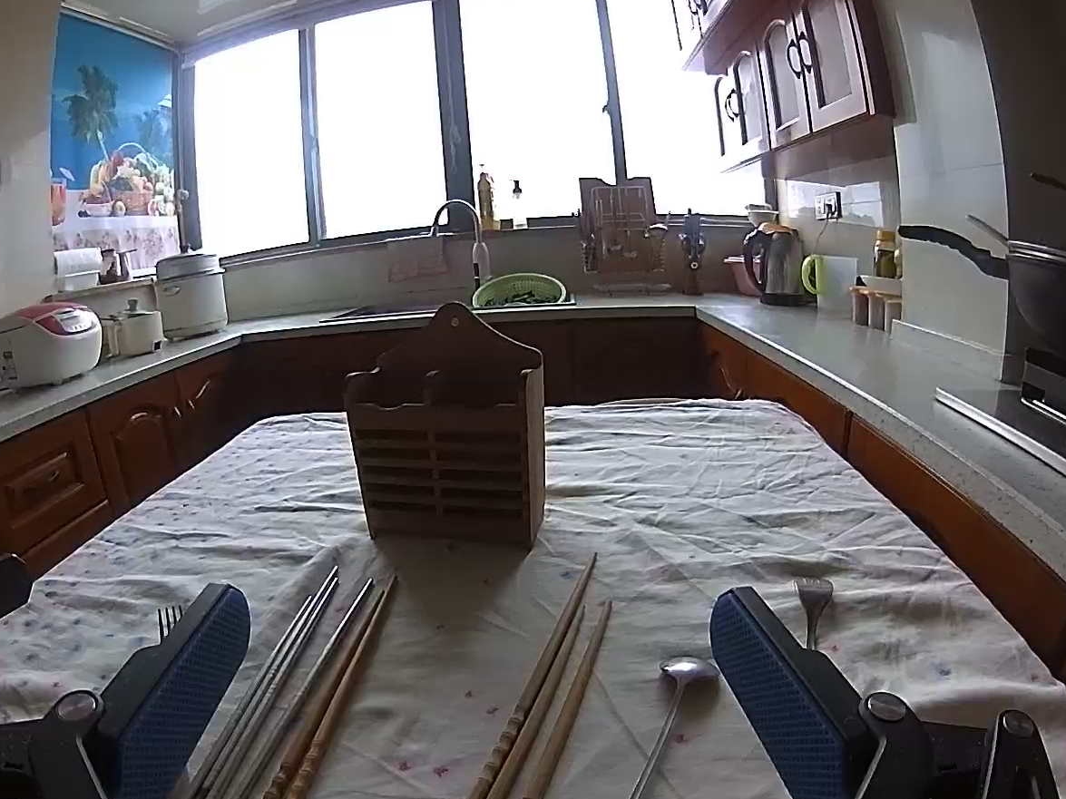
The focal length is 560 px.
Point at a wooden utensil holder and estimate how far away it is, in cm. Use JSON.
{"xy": [449, 433], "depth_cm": 41.9}
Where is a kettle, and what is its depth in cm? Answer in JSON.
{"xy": [783, 263], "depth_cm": 143.0}
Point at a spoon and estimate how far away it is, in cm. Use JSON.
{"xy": [633, 784], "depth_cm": 20.8}
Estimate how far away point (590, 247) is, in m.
1.82
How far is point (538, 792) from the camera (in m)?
0.21
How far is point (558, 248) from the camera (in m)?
1.99
